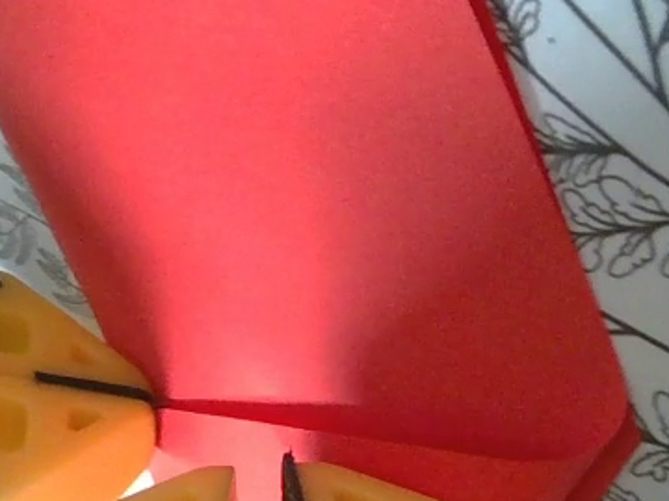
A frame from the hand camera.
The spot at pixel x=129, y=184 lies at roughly 4.5 in from the camera.
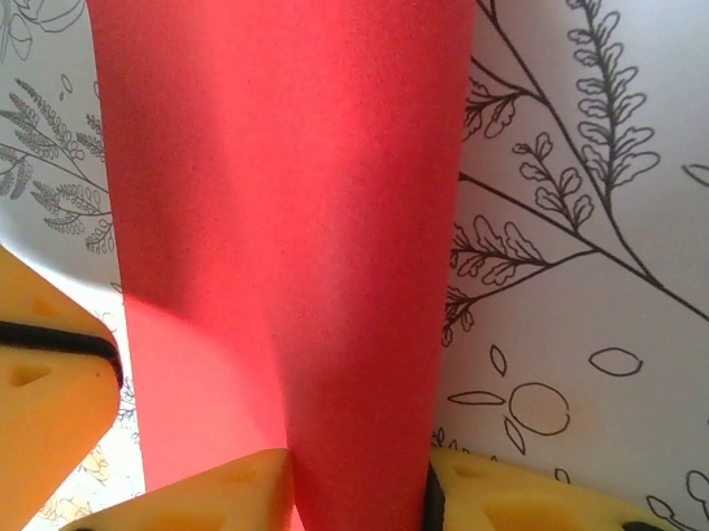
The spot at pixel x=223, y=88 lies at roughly 3.4 in from the camera.
